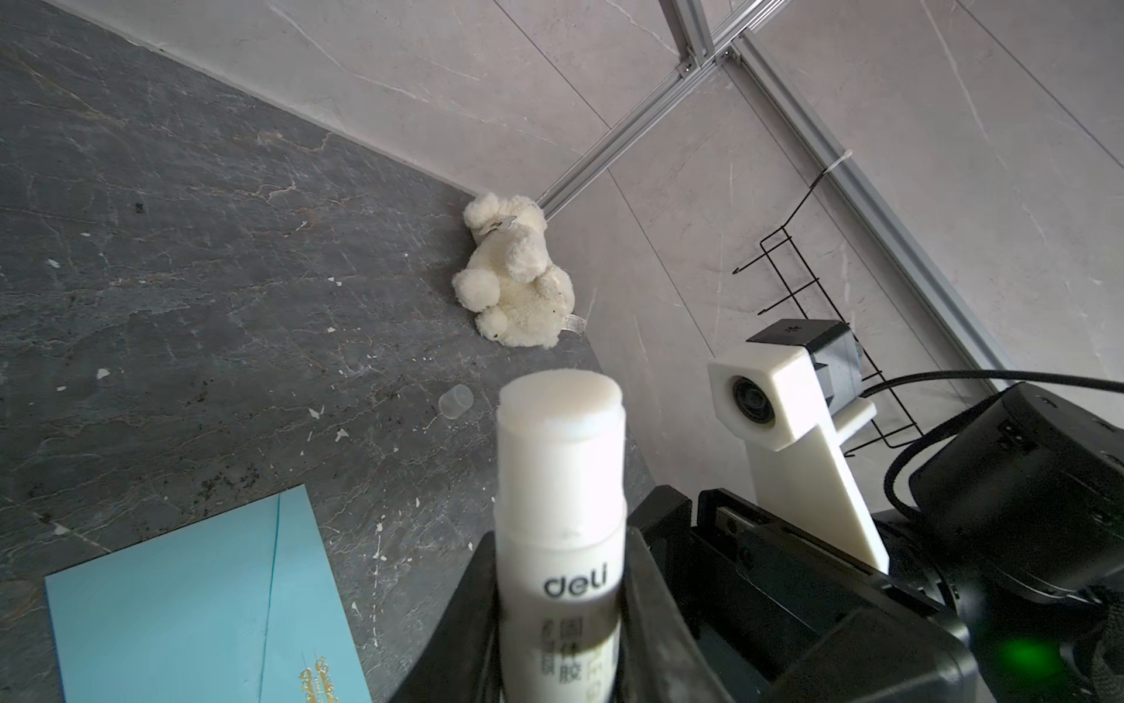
Q1. Ignore everything else; how wide is the plush toy in centimetres? Format: JSON
A1. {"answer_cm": 13.0}

Q2. which one closer to camera, the light blue envelope or the plush toy? Format: JSON
A2. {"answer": "light blue envelope"}

Q3. What length does the plush toy have in centimetres? Format: JSON
A3. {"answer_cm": 20.7}

Q4. Give me the range from the camera to the white glue stick. Report lengths in centimetres. Format: JSON
A4. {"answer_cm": 6.3}

